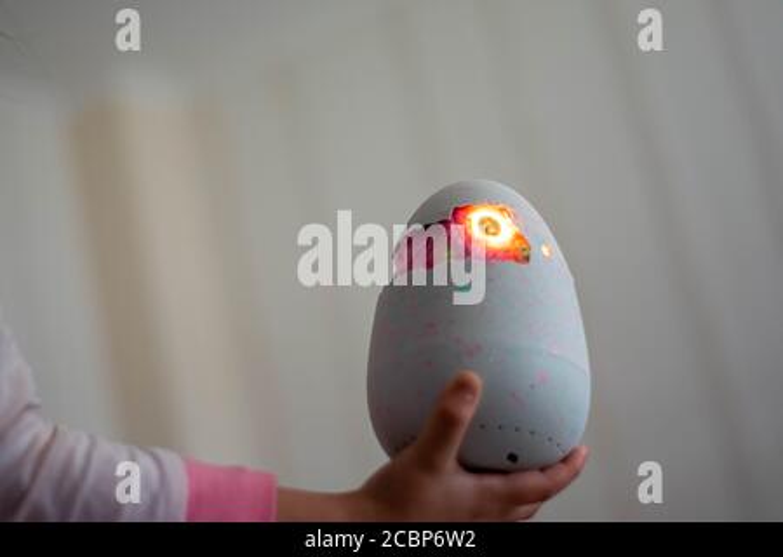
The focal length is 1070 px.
Given the glowing eye at x=491, y=227 and the pink sleeve cuff at x=230, y=493, return the one closer to the camera.
pink sleeve cuff
Checking: how far is the spot at x=545, y=437 from my camera right now? (Unit: meters) No need to be exact.
0.58
Give the depth of the spot at x=461, y=195 relative to the camera. (Unit: meters) No need to be exact.
0.67
